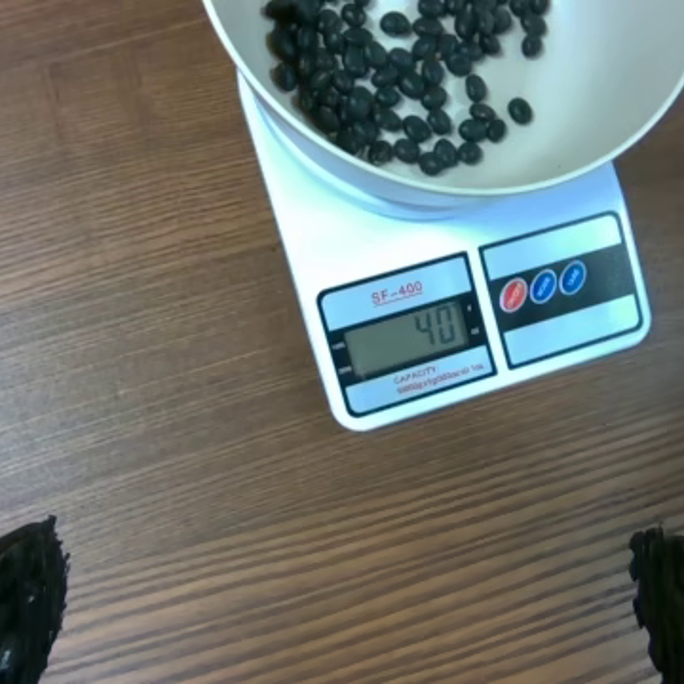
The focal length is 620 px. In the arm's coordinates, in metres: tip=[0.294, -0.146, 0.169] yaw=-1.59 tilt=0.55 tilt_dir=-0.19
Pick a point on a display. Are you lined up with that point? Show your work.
Display: at (420, 333)
Spot straight below the gripper: (318, 453)
Error right in the image ≈ 0.042 m
Error up in the image ≈ 0.053 m
Image right, in the arm's axes = (cos(yaw), sin(yaw)) = (cos(-1.59), sin(-1.59)) = (-0.019, -1.000)
Image up, in the arm's axes = (-sin(yaw), cos(yaw)) = (1.000, -0.019)
Move = error right × image right + error up × image up = 0.042 × (-0.019, -1.000) + 0.053 × (1.000, -0.019) = (0.052, -0.043) m
Goal = tip + move = (0.294, -0.146) + (0.052, -0.043) = (0.346, -0.189) m
Length of the move = √(0.052² + (-0.043)²) = 0.067 m
Lined up (within 0.02 m)? 0.067 ≥ 0.02, so no
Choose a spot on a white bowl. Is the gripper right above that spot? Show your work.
White bowl: at (601, 84)
Spot straight below the gripper: (318, 453)
Error right in the image ≈ 0.102 m
Error up in the image ≈ 0.144 m
Image right, in the arm's axes = (cos(yaw), sin(yaw)) = (cos(-1.59), sin(-1.59)) = (-0.019, -1.000)
Image up, in the arm's axes = (-sin(yaw), cos(yaw)) = (1.000, -0.019)
Move = error right × image right + error up × image up = 0.102 × (-0.019, -1.000) + 0.144 × (1.000, -0.019) = (0.142, -0.105) m
Goal = tip + move = (0.294, -0.146) + (0.142, -0.105) = (0.436, -0.251) m
Length of the move = √(0.142² + (-0.105)²) = 0.177 m
Lined up (within 0.02 m)? 0.177 ≥ 0.02, so no
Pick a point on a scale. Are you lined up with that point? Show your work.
Scale: at (466, 301)
Spot straight below the gripper: (318, 453)
Error right in the image ≈ 0.062 m
Error up in the image ≈ 0.067 m
Image right, in the arm's axes = (cos(yaw), sin(yaw)) = (cos(-1.59), sin(-1.59)) = (-0.019, -1.000)
Image up, in the arm's axes = (-sin(yaw), cos(yaw)) = (1.000, -0.019)
Move = error right × image right + error up × image up = 0.062 × (-0.019, -1.000) + 0.067 × (1.000, -0.019) = (0.066, -0.063) m
Goal = tip + move = (0.294, -0.146) + (0.066, -0.063) = (0.360, -0.209) m
Length of the move = √(0.066² + (-0.063)²) = 0.091 m
Lined up (within 0.02 m)? 0.091 ≥ 0.02, so no
